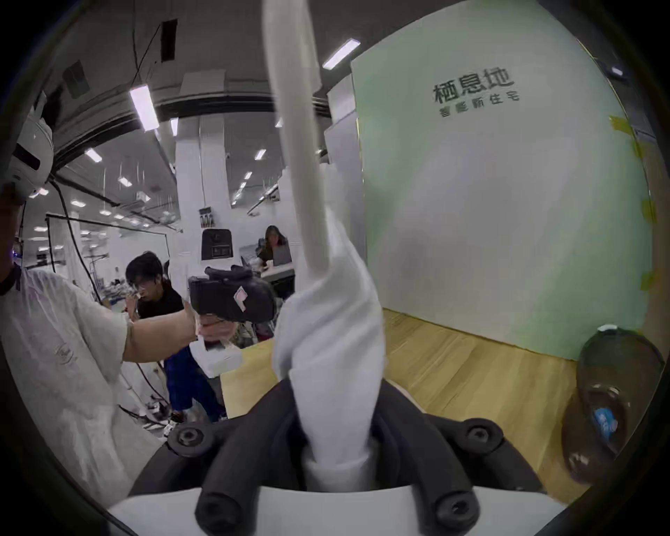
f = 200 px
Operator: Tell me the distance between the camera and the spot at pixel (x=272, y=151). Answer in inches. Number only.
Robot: 149.0
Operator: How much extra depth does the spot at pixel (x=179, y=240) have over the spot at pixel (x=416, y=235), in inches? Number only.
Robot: 87.9
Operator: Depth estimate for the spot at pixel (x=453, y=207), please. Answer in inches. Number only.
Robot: 21.7
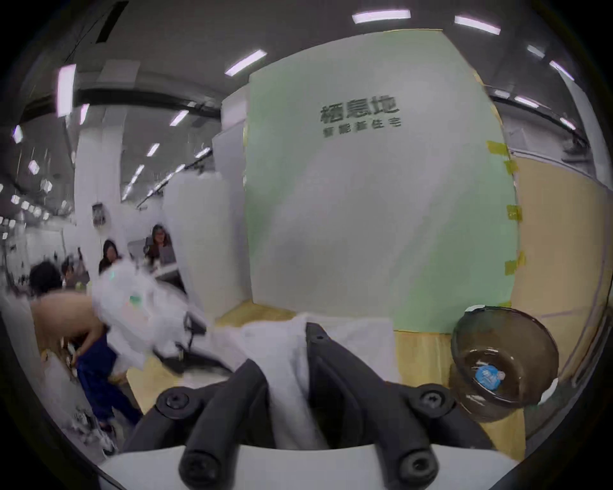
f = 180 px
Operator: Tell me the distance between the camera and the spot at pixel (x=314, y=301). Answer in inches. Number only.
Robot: 28.8
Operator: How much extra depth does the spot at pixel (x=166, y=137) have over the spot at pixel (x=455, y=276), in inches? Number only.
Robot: 98.0
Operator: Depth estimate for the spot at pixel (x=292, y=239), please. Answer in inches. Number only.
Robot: 29.2
